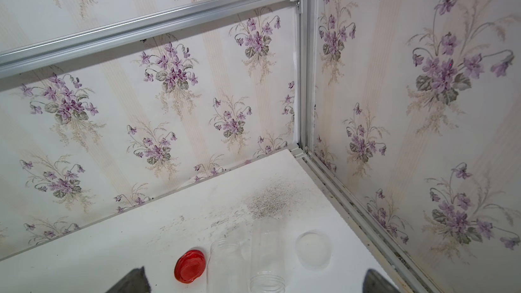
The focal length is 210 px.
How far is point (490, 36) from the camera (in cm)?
23.7
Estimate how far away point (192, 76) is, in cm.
51.1
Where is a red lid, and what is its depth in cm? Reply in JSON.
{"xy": [190, 266], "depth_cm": 45.1}
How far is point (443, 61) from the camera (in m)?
0.288
